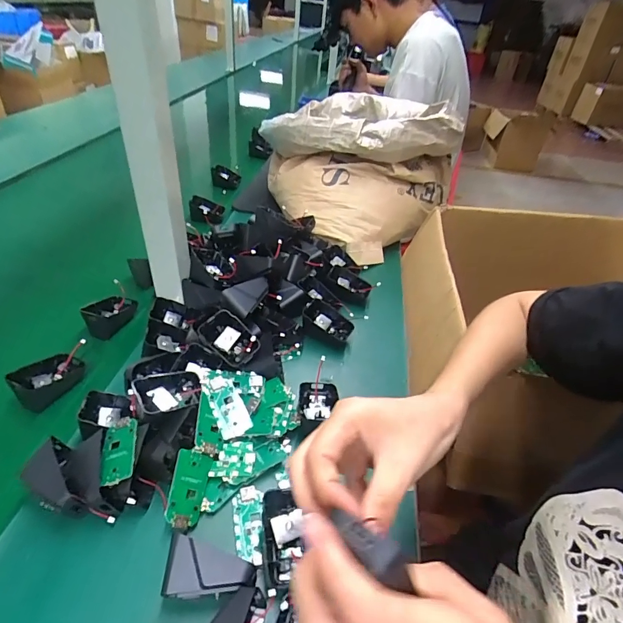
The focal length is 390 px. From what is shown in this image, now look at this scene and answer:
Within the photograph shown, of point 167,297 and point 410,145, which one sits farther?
point 410,145

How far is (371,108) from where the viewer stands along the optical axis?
0.84 m

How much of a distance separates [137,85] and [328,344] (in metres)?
0.36

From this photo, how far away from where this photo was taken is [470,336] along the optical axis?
368 millimetres

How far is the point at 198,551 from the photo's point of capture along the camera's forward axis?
293 mm

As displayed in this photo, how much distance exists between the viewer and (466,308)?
2.406 ft

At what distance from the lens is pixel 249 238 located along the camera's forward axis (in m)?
0.59

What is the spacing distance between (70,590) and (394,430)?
11.42 inches

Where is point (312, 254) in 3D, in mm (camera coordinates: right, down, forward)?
(1, -93, 639)

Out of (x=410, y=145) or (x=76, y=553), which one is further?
(x=410, y=145)

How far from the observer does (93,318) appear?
50.5 cm

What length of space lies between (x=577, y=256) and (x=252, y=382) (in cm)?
59.1

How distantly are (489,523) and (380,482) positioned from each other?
35.3 centimetres

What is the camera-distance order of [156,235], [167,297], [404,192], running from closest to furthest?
[156,235], [167,297], [404,192]

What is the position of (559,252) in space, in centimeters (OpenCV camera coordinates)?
(42.3, -10.1, 66.9)

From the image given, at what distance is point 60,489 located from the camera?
1.049 feet

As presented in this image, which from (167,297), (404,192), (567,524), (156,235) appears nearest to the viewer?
(567,524)

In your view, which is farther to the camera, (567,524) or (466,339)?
(466,339)

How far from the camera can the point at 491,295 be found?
0.72m

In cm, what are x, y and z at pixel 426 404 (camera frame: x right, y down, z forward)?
(7.7, 6.2, 26.2)

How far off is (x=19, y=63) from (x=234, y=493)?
2699mm

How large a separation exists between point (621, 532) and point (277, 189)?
2.484 ft

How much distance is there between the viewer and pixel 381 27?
3.585 feet
